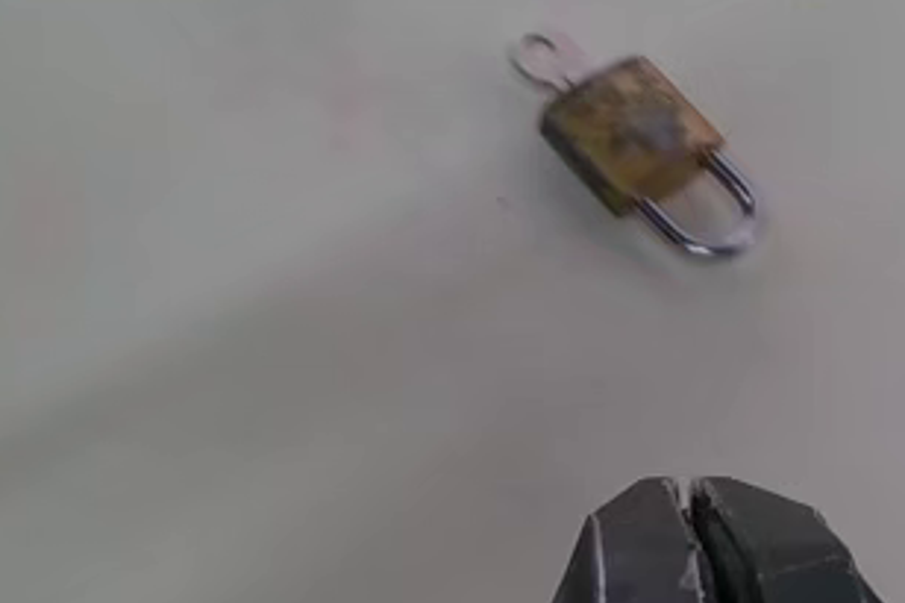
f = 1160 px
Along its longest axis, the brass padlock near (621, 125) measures 5.6 centimeters.
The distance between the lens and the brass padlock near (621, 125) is 19.7 centimeters.
